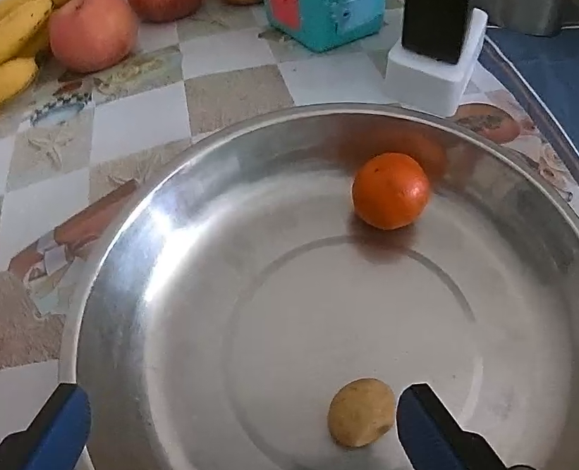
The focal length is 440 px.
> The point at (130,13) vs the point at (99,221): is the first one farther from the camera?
yes
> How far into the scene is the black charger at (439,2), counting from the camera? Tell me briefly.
About 20.5 cm.
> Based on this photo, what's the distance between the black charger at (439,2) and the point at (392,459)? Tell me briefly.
About 22.6 cm apart.
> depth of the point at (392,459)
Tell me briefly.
Roughly 15.1 cm.
